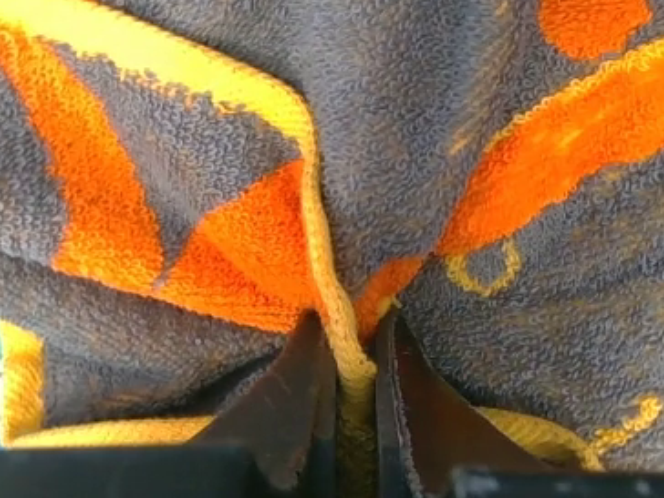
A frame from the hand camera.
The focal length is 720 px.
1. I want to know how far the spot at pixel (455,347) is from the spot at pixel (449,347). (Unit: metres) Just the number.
0.001
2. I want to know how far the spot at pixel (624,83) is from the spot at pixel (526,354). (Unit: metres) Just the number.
0.050
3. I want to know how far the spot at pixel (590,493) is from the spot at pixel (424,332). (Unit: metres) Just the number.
0.098
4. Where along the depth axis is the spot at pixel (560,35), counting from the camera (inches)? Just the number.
4.4
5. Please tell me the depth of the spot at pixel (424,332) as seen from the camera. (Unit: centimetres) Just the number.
13.0
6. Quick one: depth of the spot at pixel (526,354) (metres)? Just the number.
0.130
